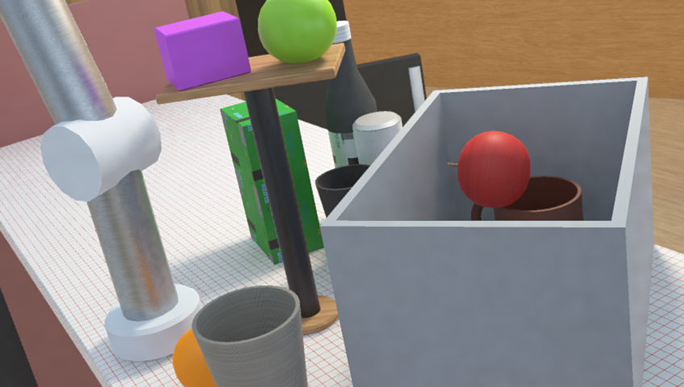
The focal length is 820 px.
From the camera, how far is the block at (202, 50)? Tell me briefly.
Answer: I'd say 26 inches.
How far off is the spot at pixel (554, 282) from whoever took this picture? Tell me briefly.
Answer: Close to 21 inches.
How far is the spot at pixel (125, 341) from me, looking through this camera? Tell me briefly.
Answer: I'd estimate 30 inches.
